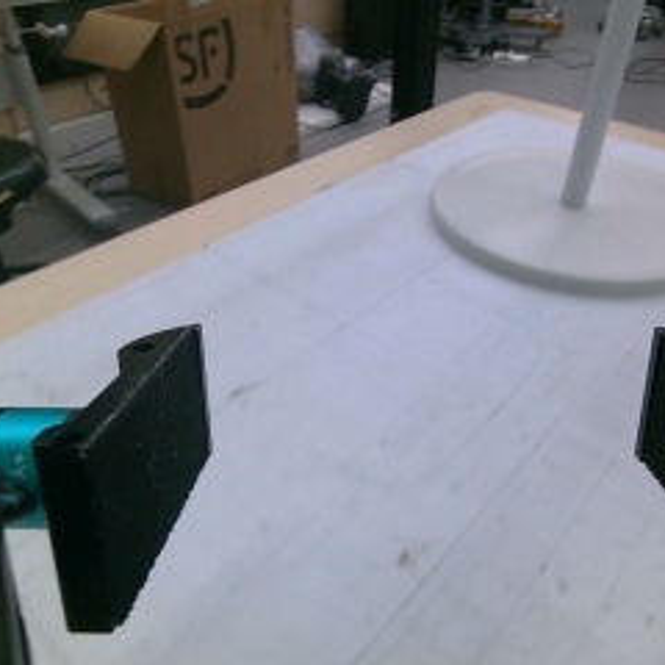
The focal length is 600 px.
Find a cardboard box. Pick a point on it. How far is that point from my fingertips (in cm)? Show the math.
Where the fingertips would meet: at (417, 372), depth ≈ 11.4 cm
Cardboard box: at (192, 56), depth ≈ 157.4 cm
Forward = object depth − fingertip depth = 157.4 − 11.4 = 146.0 cm
Right of the fingertips ≈ -46.6 cm
Down from the fingertips ≈ -73.3 cm
Total distance = √(forward² + right² + down²) = √(146.0² + (-46.6)² + (-73.3)²) = 169.9 cm
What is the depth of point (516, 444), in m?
0.28
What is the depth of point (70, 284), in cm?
37.5
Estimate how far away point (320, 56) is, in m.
2.43
